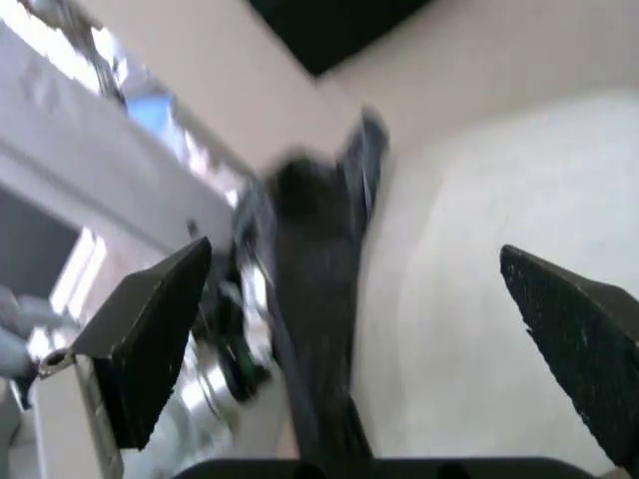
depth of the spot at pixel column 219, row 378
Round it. 38 centimeters
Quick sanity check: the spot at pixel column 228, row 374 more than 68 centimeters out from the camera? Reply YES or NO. NO
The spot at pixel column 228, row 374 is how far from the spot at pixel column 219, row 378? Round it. 1 centimeter
